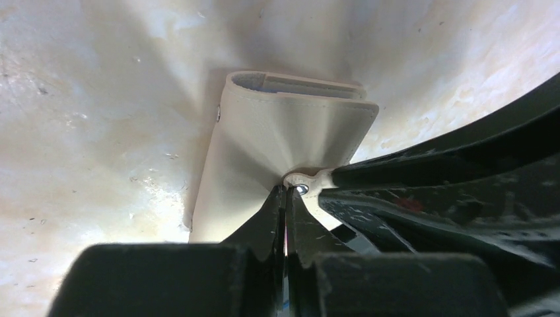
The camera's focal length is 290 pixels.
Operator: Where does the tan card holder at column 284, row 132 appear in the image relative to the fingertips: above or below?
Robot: Above.
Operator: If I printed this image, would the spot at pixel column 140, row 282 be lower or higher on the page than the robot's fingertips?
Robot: Lower.
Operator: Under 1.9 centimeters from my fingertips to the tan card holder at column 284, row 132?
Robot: No.
